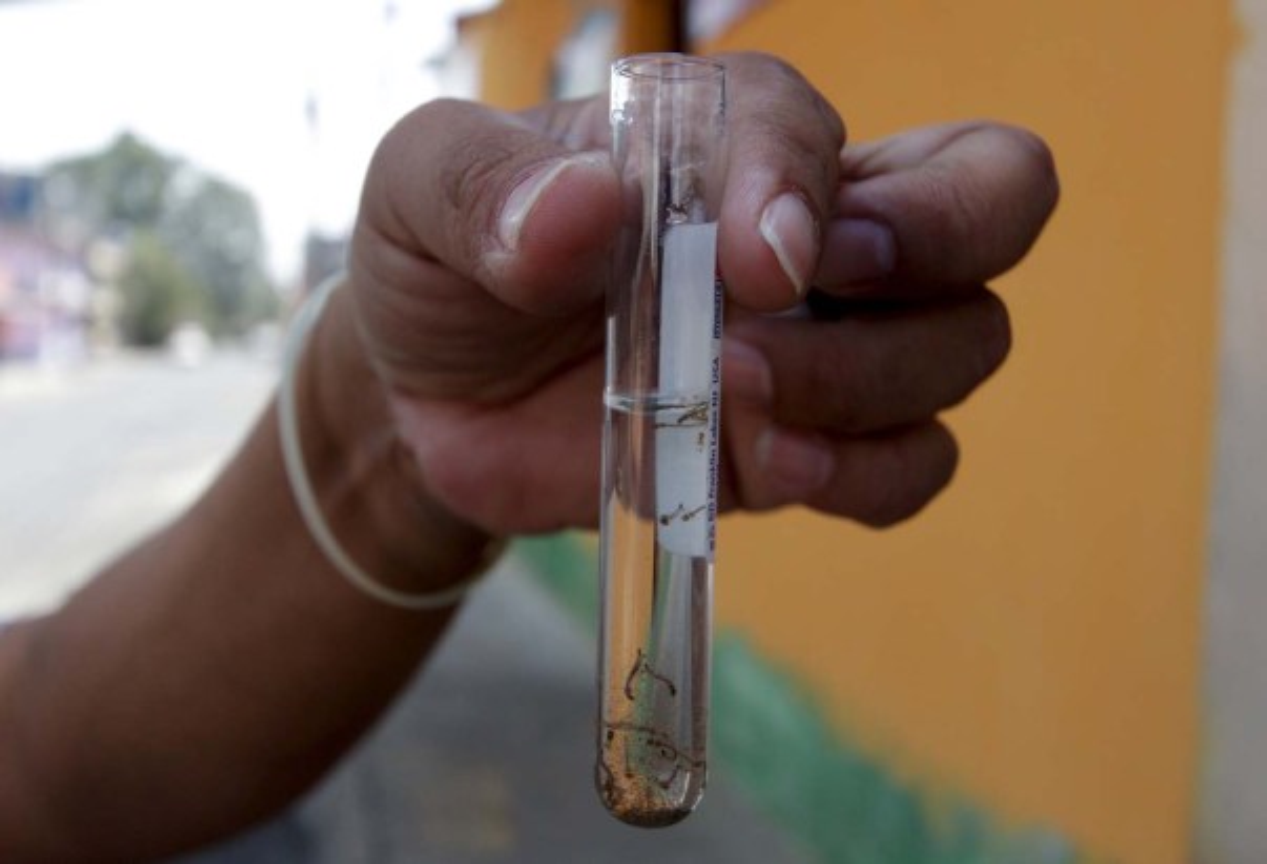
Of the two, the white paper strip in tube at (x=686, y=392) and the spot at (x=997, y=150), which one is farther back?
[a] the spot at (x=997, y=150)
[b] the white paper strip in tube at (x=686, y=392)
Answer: a
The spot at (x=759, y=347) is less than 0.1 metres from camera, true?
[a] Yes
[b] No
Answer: b
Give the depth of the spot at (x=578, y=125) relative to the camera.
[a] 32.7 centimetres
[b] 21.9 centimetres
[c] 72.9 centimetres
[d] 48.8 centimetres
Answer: a
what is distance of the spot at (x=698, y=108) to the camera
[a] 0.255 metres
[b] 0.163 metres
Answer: a
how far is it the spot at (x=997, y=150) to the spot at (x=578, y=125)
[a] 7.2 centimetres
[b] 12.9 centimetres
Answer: a
